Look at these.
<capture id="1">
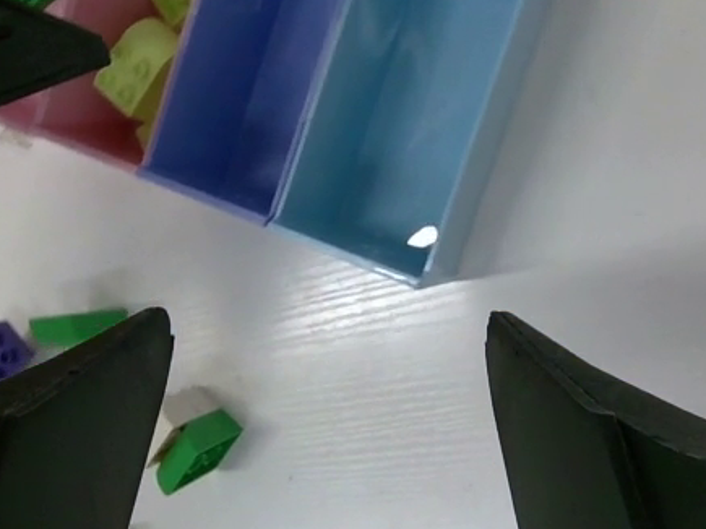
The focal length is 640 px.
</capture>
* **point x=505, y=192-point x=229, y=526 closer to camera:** point x=505, y=192
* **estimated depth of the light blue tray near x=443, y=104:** 32.6 cm
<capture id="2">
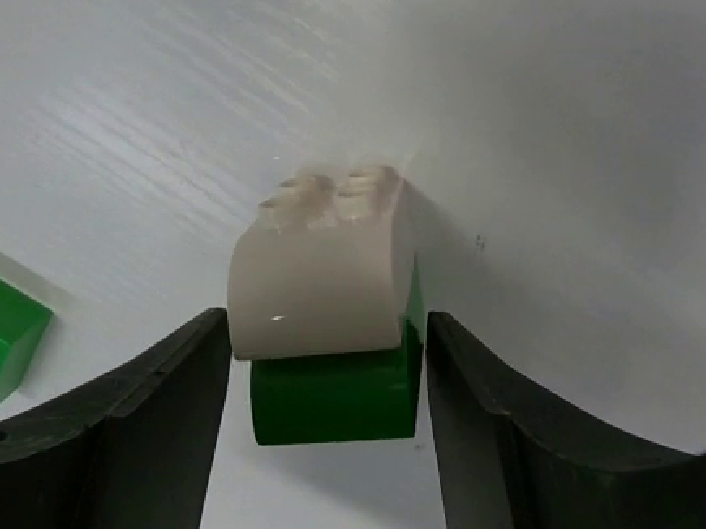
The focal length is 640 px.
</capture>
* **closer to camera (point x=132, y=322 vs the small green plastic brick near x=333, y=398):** the small green plastic brick near x=333, y=398
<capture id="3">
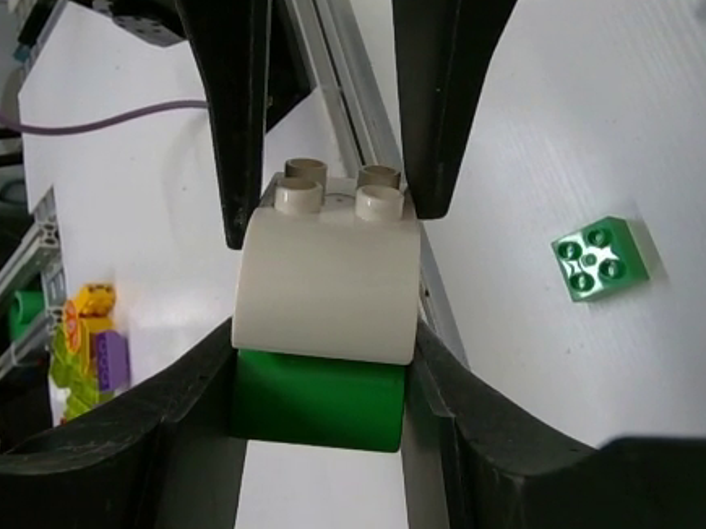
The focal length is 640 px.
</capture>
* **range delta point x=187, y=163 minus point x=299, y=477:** 13.3 cm
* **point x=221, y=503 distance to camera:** 11.0 cm
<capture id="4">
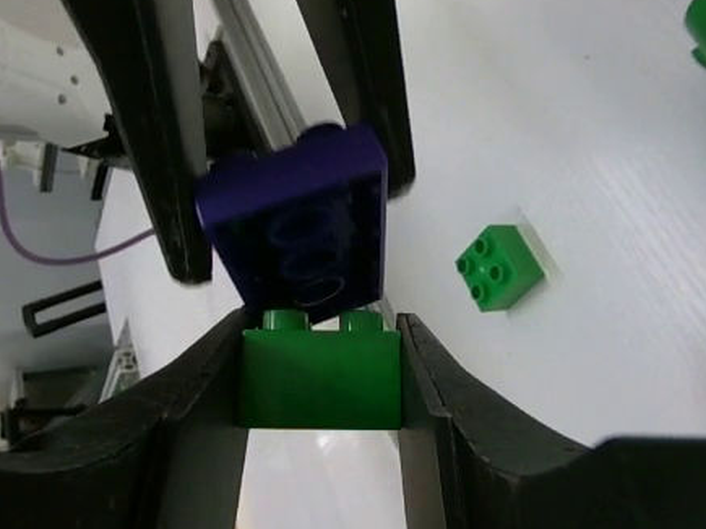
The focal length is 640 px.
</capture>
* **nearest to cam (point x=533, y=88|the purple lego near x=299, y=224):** the purple lego near x=299, y=224
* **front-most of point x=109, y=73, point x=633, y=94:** point x=109, y=73
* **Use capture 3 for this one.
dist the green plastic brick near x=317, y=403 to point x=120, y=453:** 5.0 cm
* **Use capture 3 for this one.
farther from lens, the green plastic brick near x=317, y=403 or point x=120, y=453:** the green plastic brick near x=317, y=403
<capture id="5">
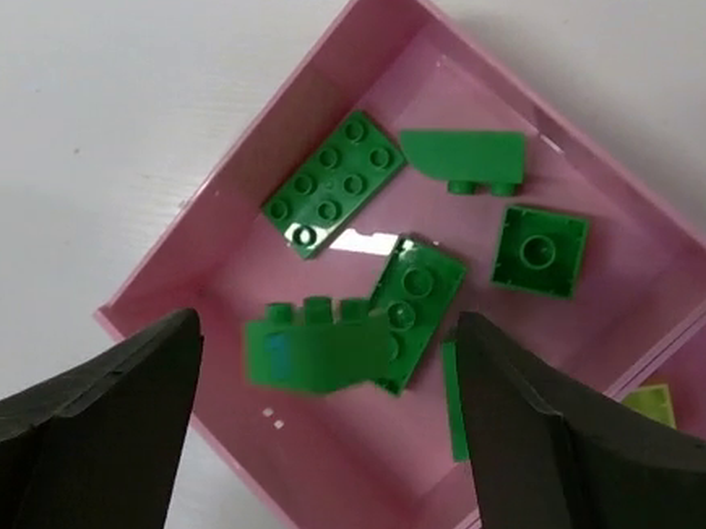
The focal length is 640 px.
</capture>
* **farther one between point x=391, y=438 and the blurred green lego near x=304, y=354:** point x=391, y=438
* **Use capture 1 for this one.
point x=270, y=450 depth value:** 36.3 cm
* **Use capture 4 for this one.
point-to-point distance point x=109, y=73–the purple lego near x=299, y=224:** 3.8 cm
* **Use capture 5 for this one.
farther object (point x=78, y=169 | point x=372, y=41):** point x=78, y=169
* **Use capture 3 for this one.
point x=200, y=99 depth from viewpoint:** 58.1 cm
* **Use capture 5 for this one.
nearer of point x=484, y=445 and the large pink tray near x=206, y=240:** point x=484, y=445
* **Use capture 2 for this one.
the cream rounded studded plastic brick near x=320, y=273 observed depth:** 12.0 cm
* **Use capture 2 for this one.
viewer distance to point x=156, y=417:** 9.6 cm
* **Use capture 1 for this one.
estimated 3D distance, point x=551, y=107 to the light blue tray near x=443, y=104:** 5.3 cm
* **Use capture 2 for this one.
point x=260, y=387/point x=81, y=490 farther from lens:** point x=260, y=387
